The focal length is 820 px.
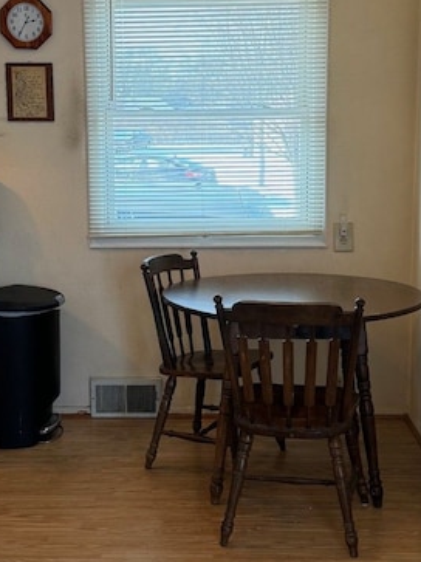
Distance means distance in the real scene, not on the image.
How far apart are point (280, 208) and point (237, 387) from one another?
56.8 inches

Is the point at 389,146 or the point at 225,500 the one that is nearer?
the point at 225,500

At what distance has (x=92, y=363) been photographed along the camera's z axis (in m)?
4.31

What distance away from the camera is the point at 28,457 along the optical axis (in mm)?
3827

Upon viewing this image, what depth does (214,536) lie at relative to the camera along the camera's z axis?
10.1 ft

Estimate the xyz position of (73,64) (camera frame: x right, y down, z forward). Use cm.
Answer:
(-69, -109, 406)

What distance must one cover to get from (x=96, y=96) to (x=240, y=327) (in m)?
1.78

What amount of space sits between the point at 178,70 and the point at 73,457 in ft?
6.40

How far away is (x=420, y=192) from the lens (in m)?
4.04

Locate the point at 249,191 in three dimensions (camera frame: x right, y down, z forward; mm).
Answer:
(202, -463, 4183)

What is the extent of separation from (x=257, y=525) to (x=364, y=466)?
2.50ft

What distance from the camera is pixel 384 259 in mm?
4216

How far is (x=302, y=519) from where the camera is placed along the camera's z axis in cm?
322

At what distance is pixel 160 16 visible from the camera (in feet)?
13.2

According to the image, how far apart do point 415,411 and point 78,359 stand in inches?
69.0

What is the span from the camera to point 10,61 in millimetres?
4061

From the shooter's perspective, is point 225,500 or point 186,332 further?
point 186,332

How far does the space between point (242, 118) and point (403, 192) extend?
0.90 metres

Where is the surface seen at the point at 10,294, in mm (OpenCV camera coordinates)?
(-958, 64, 3905)

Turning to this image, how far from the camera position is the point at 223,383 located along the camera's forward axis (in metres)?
3.25

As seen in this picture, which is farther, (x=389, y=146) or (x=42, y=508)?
(x=389, y=146)
